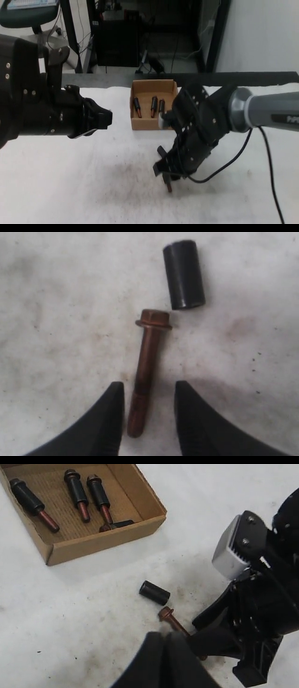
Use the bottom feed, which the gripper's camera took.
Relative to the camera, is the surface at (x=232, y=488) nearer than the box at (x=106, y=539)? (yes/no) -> no
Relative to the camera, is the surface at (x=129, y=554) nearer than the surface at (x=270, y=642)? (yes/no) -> no
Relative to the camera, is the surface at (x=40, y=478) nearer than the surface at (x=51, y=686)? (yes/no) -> no
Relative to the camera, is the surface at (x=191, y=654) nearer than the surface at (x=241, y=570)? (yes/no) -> yes
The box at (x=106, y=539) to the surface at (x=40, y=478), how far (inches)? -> around 5.0 inches
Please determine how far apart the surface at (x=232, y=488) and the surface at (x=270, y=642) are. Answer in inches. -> around 13.8 inches
